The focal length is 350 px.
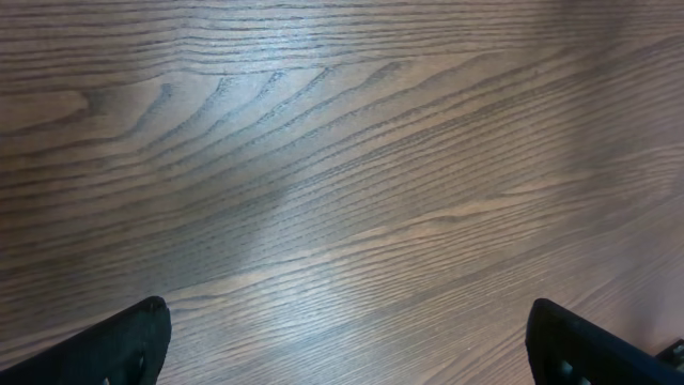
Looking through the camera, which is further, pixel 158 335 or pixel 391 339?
pixel 391 339

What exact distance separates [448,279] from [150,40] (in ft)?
0.940

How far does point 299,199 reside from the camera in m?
0.235

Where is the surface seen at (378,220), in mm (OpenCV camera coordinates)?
(27, 21, 267)

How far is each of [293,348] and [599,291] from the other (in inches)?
15.73

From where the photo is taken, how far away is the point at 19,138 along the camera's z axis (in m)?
0.166

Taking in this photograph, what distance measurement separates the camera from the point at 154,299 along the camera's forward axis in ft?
0.296

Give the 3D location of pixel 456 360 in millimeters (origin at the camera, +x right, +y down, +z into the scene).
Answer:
(116, 171, 352)

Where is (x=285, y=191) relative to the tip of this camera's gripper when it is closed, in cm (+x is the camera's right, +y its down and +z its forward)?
(-3.7, -3.5, 13.4)

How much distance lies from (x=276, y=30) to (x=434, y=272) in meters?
0.228

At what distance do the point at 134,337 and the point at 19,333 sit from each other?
0.173 meters

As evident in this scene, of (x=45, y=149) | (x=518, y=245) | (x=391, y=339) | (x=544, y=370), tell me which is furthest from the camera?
(x=518, y=245)

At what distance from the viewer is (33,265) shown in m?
0.182

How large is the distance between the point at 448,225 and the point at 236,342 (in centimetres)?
19.1

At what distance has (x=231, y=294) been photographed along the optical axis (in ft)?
0.762

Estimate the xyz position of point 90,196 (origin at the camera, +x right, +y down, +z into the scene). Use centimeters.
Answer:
(-13.6, 0.2, 18.5)

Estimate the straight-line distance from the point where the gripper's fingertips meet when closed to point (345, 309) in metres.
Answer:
0.190

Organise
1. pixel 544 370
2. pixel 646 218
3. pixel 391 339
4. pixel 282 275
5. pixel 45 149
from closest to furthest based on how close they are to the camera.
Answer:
pixel 544 370, pixel 45 149, pixel 282 275, pixel 391 339, pixel 646 218

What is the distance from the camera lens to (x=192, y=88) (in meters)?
0.192

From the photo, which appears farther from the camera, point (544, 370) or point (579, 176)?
point (579, 176)

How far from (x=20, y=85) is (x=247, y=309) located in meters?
0.175

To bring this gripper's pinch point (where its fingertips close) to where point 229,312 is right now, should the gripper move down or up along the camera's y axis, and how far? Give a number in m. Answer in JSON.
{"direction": "down", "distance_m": 0.047}

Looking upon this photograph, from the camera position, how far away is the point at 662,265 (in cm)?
49.0

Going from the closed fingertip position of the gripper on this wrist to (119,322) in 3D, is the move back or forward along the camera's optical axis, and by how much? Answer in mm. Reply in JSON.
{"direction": "back", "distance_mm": 20}

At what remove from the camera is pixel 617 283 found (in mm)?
449

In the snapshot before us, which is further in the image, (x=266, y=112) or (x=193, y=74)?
(x=266, y=112)

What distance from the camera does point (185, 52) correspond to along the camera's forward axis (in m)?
0.186
